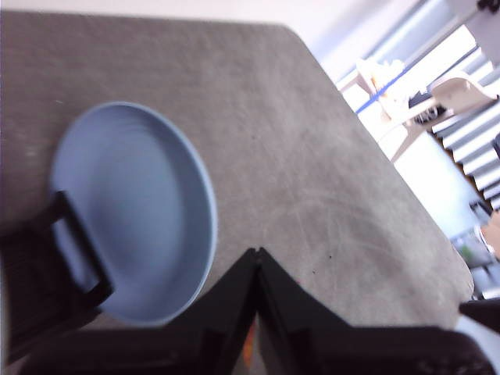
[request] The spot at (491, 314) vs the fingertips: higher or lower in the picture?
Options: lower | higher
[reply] lower
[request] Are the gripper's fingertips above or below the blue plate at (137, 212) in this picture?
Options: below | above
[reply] below
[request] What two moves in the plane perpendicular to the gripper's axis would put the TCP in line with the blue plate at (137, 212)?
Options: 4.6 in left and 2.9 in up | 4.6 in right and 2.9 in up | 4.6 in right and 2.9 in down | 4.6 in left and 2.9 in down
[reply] 4.6 in left and 2.9 in down
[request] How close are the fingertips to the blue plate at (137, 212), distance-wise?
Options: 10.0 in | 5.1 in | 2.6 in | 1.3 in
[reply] 10.0 in
